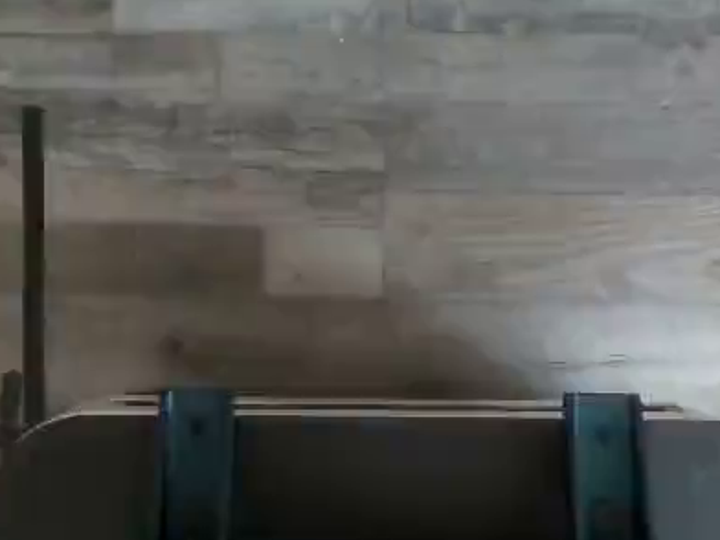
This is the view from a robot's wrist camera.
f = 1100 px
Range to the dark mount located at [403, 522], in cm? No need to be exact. around 66 centimetres
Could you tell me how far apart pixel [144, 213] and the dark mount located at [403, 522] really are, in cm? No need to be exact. around 45 centimetres
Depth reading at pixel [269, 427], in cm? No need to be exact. around 65 centimetres
